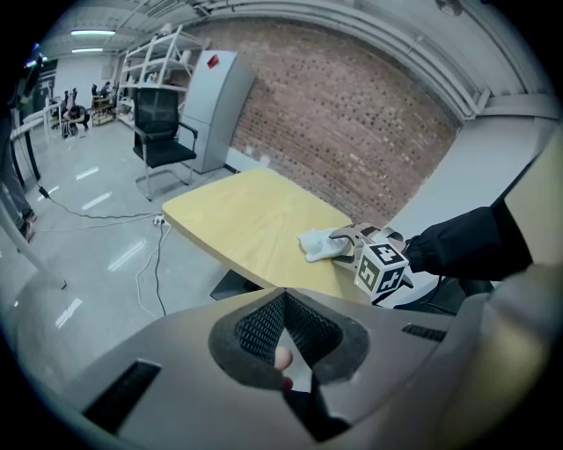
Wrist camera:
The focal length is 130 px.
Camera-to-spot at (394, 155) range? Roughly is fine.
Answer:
1192 mm
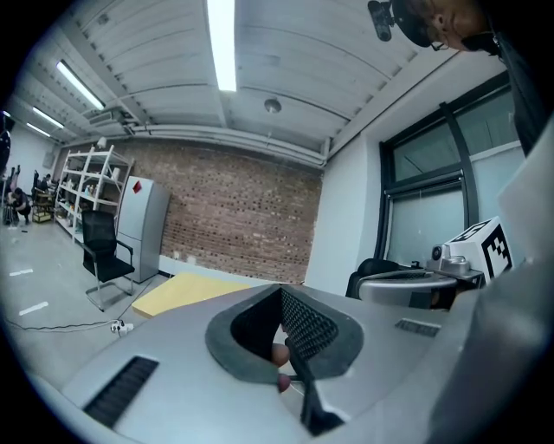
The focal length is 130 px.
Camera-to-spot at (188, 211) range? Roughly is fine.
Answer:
1888 mm
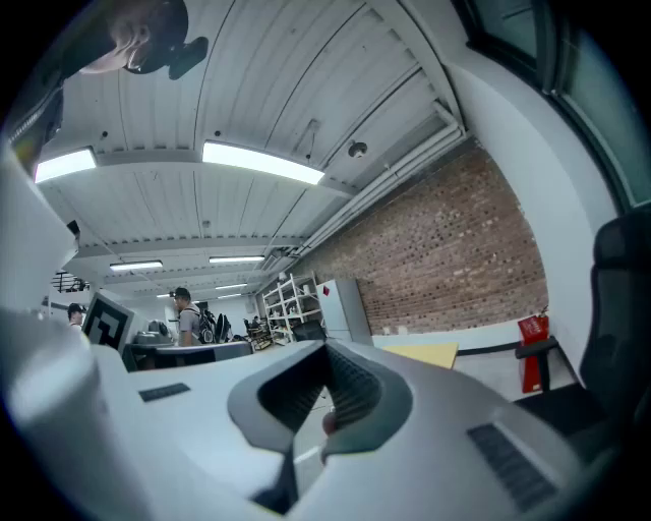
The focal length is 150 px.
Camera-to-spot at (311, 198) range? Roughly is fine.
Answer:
2364 mm
